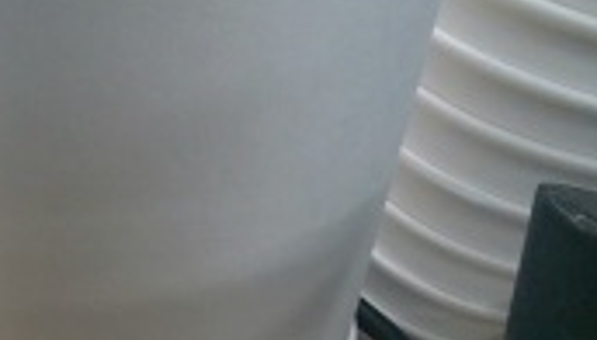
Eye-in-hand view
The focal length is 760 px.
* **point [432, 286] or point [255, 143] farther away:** Point [432, 286].
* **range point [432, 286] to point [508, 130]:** 4.3cm.
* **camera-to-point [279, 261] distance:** 10.2cm.
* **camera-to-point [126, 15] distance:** 7.9cm.
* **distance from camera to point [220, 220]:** 9.3cm.
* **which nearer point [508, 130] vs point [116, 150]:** Point [116, 150].
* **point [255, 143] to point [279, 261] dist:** 1.9cm.
